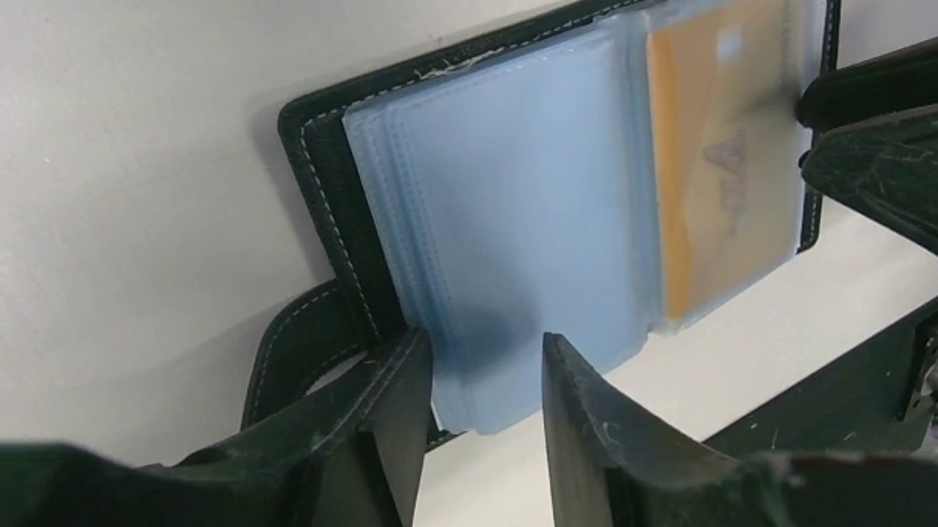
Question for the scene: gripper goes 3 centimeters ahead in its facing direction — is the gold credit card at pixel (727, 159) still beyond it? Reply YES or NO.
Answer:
YES.
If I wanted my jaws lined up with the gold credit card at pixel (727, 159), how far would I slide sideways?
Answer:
6.8 centimeters right.
